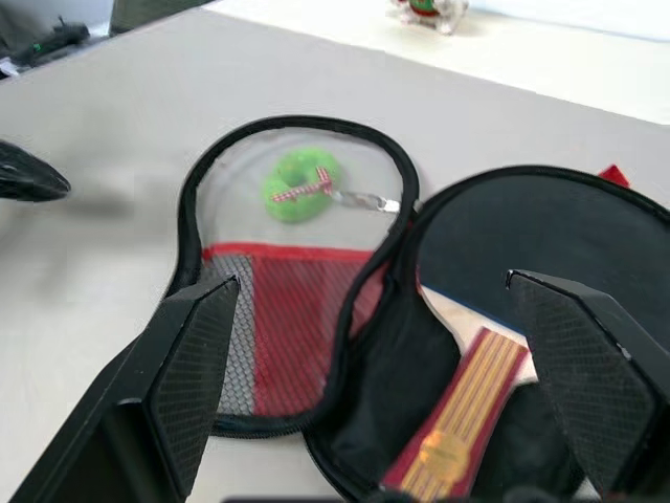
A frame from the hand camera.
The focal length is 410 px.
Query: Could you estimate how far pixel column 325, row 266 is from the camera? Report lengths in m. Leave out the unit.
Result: 0.267
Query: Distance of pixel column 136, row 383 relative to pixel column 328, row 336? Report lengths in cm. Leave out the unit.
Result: 17.8
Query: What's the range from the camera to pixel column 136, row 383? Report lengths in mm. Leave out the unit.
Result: 62
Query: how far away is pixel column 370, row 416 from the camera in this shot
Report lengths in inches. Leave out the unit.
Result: 8.0
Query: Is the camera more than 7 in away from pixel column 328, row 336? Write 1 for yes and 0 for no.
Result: 1
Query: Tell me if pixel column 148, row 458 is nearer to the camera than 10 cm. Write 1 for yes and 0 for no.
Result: 1
